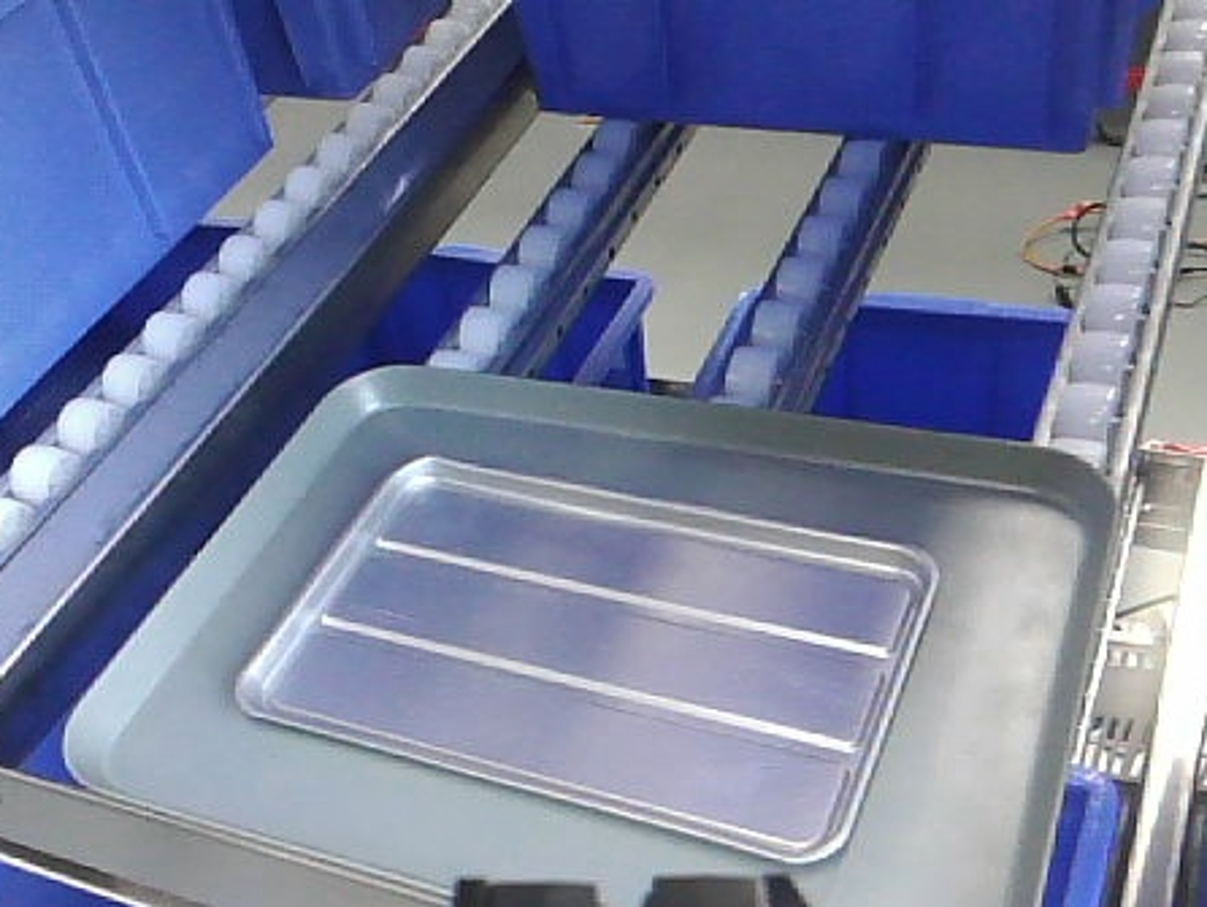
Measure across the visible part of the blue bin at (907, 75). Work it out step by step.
Actual span ≈ 30.7 cm
Endpoints: (539, 75), (1121, 75)
Apparent span = 1121 − 539 = 582 px
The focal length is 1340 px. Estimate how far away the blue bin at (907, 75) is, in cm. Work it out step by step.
Distance from the camera = focal length × actual span ÷ apparent span = 1340 × 30.7 ÷ 582 = 70.7 cm
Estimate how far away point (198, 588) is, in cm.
51.5
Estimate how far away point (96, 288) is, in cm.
65.0
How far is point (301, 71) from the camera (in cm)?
76.5
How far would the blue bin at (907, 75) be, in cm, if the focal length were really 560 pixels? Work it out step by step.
Distance from the camera = focal length × actual span ÷ apparent span = 560 × 30.7 ÷ 582 = 29.5 cm
